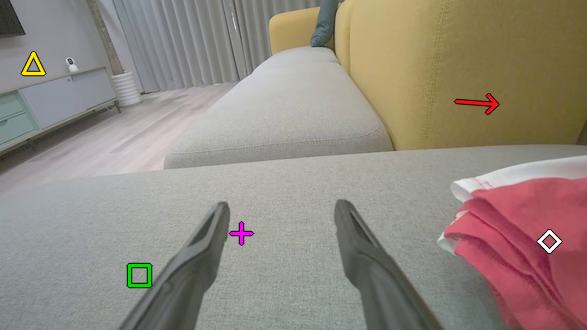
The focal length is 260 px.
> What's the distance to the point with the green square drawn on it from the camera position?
8.5 in
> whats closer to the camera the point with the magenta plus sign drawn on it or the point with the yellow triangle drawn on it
The point with the magenta plus sign drawn on it
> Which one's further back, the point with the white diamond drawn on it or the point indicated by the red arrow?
The point indicated by the red arrow
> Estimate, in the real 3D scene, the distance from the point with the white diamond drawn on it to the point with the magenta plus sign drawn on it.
8.5 in
